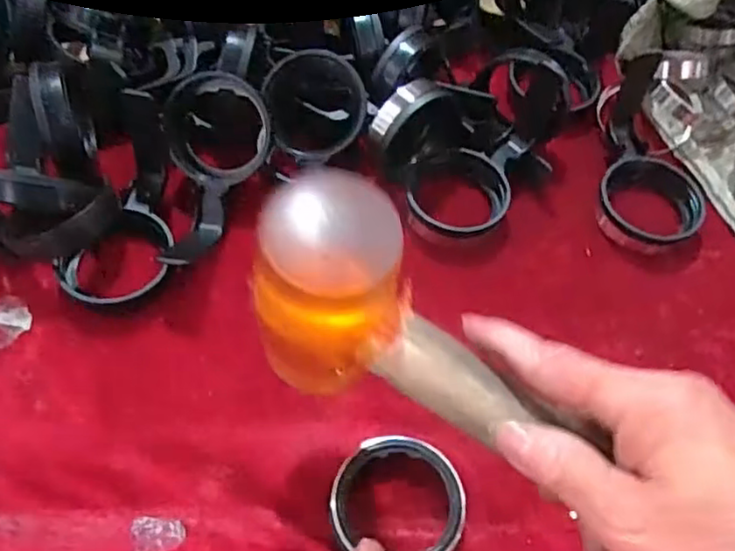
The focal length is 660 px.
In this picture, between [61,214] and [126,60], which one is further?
[126,60]

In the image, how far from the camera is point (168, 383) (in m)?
0.398

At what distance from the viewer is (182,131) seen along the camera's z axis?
476mm

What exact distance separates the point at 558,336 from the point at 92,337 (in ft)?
0.987

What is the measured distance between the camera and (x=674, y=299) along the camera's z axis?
453 millimetres

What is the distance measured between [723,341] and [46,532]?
1.412 feet

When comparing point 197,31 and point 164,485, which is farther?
point 197,31

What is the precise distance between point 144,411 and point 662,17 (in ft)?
1.704

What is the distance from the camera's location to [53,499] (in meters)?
0.367

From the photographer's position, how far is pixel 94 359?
40.6 centimetres

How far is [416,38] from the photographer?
47.1 centimetres

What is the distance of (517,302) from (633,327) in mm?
77

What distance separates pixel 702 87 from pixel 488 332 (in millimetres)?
399

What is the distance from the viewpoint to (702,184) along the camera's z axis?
0.499 m

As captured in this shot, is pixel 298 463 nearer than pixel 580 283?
Yes

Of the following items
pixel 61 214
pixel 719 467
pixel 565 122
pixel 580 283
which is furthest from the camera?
pixel 565 122

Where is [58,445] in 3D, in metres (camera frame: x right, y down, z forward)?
(-0.178, 0.098, 0.381)

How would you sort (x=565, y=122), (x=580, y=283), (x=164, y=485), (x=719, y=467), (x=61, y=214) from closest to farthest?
(x=719, y=467)
(x=164, y=485)
(x=61, y=214)
(x=580, y=283)
(x=565, y=122)

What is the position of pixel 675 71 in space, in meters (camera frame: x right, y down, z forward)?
(0.238, -0.158, 0.512)

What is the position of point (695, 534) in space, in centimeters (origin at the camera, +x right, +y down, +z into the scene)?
(9.7, 7.6, 19.5)

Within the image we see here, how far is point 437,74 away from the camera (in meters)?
0.499

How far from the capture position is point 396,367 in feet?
0.845

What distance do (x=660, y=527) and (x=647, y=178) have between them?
0.359m
